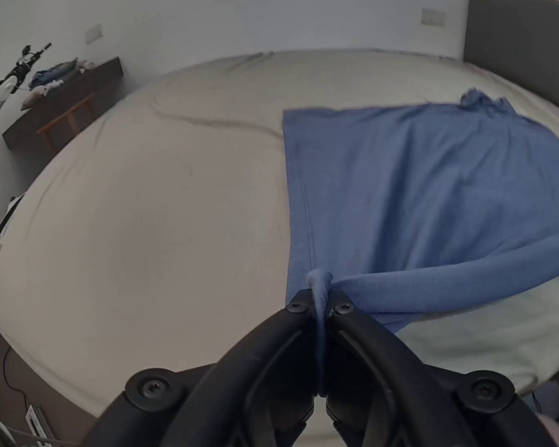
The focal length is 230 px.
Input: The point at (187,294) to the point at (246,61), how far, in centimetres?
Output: Around 113.6 centimetres
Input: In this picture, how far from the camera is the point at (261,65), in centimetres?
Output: Around 86.7 centimetres
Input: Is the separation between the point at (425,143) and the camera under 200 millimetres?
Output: No
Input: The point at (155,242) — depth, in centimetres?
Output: Around 27.1 centimetres
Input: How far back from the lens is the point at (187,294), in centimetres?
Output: Around 22.0 centimetres
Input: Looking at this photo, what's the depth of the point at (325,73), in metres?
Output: Around 0.664 metres
